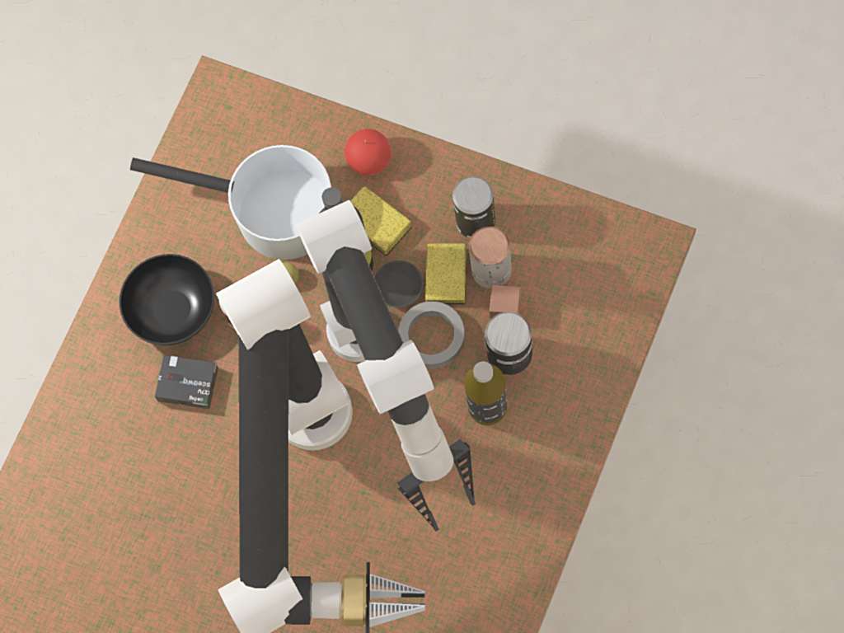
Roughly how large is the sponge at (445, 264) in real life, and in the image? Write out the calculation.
True size: about 10.3 cm
Endpoints: (445, 303), (446, 244)
Apparent size = sqrt((446 - 445)^2 + (303 - 244)^2) = 59 px
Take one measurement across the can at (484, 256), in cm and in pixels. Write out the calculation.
True size: about 6.3 cm
Endpoints: (470, 258), (510, 255)
Apparent size = sqrt((510 - 470)^2 + (258 - 255)^2) = 40 px
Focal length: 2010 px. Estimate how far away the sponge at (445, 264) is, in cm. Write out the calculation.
Depth = focal length * true size / apparent size = 2010 * 10.3 / 59 = 350.9 cm
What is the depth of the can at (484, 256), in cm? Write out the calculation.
Depth = focal length * true size / apparent size = 2010 * 6.3 / 40 = 316.6 cm
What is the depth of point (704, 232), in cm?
423.1
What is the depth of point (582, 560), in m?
4.021
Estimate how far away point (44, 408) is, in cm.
332.1
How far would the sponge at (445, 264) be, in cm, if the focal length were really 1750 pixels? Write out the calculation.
Depth = focal length * true size / apparent size = 1750 * 10.3 / 59 = 305.5 cm
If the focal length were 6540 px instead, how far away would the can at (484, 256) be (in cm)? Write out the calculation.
Depth = focal length * true size / apparent size = 6540 * 6.3 / 40 = 1030.0 cm
